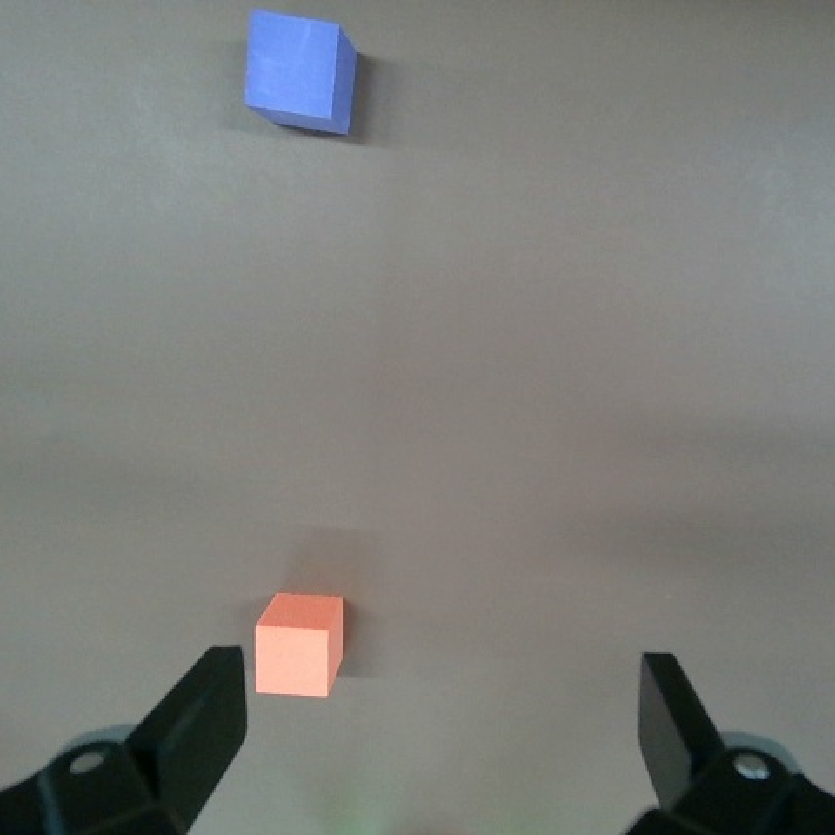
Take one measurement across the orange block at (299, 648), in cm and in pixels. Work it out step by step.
Actual size ≈ 8.5 cm
Edges: (299, 594), (299, 696)
Apparent size = 696 − 594 = 102 px
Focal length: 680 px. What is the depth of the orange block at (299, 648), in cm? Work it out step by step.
Distance from the camera = focal length × actual size ÷ apparent size = 680 × 8.5 ÷ 102 = 56.7 cm
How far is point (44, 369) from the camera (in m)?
0.553
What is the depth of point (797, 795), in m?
0.102
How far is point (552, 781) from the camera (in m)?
0.648
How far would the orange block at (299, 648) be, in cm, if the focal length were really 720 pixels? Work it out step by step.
Distance from the camera = focal length × actual size ÷ apparent size = 720 × 8.5 ÷ 102 = 60.0 cm
